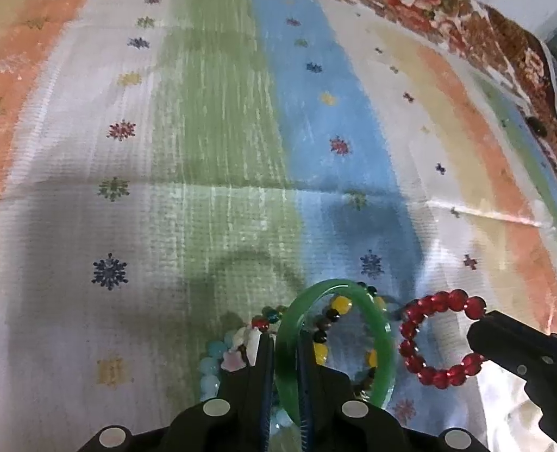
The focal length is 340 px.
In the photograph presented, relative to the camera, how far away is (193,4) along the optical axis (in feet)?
1.14

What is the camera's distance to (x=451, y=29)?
71.4 cm

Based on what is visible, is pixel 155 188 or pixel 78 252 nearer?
pixel 78 252

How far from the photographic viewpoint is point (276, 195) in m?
0.26

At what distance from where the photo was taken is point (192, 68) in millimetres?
289

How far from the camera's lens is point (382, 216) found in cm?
28.7

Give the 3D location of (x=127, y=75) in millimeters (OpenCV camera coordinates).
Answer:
(-135, -140, 259)

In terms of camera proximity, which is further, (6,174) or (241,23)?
(241,23)

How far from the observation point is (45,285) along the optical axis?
16.5cm

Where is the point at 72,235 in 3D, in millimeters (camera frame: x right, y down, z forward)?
(-131, 2, 185)

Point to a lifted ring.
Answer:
(412,340)

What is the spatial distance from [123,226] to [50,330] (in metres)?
0.08

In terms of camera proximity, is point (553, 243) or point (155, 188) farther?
point (553, 243)

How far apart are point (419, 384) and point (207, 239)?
19.6 centimetres

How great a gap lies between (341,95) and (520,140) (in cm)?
51.9

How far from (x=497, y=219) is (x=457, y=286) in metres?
0.16

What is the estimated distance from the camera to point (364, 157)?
0.31m

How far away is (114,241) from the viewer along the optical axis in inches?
7.67

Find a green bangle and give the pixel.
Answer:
(379, 340)
